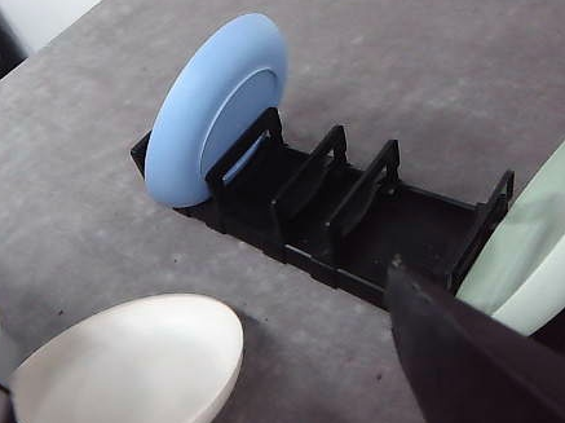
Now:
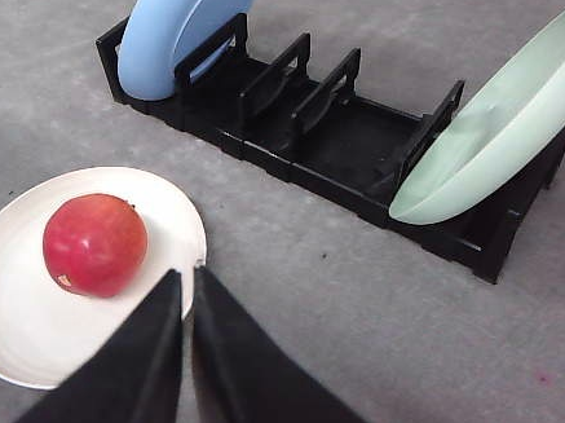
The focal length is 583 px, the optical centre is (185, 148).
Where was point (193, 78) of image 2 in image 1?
[227, 180]
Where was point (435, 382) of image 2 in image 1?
out of view
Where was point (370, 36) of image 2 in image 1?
[416, 109]
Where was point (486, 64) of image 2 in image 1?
[548, 131]
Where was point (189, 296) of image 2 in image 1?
on the gripper
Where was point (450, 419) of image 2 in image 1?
out of view
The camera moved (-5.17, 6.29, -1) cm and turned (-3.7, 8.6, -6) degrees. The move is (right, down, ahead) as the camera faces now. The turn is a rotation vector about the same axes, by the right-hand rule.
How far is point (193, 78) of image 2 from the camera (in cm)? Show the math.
Match in image 1: (227, 180)
Lens distortion: small
Corrected for the turn = (227, 180) rotated by (3.7, -8.6, 6) degrees = (138, 142)
Disparity in y = 142 - 78 = 64 px
Pixels from centre = 142 - 148 = -6 px
Depth = (focal length · move down - pixels from centre · move ahead) / disparity = (583 · 6.29 - (-6) · (-1)) / 64 = (3667.07 - 6) / 64 = 3661.07 / 64 = 57.2 cm
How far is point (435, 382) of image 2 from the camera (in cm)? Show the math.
Match in image 1: out of view, so can't triangulate
Depth by eye ≈ 38.4 cm
